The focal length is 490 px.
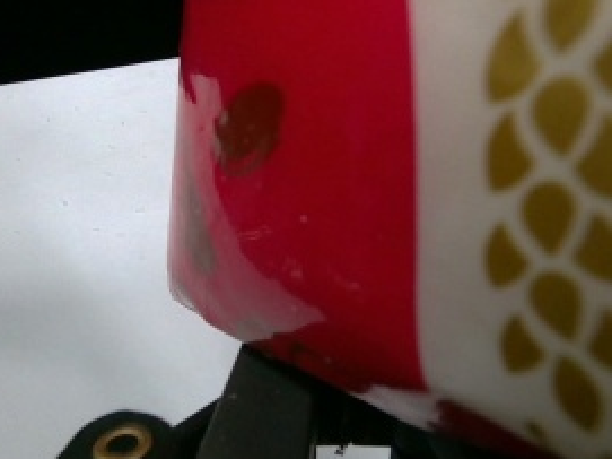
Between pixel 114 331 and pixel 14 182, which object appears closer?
pixel 114 331

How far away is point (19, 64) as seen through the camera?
40.9 cm

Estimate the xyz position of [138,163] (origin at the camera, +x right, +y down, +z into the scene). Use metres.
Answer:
(-0.096, -0.038, 0.278)

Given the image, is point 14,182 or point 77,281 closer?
point 77,281

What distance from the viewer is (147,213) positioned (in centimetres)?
24.3

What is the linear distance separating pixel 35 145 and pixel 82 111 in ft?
0.155

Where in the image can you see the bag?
[482, 163]

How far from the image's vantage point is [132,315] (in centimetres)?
19.3

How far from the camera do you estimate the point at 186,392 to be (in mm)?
169

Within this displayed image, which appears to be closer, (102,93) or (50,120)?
(50,120)

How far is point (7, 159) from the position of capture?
0.888 feet

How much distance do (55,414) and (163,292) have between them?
0.204 feet

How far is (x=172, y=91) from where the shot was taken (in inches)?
13.98

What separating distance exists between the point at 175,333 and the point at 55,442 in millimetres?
54

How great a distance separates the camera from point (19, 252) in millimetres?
215

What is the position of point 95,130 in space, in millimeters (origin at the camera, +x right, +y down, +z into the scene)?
(-133, -63, 304)

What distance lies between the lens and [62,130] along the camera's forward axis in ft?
0.985

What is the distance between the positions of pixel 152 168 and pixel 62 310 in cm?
10.7
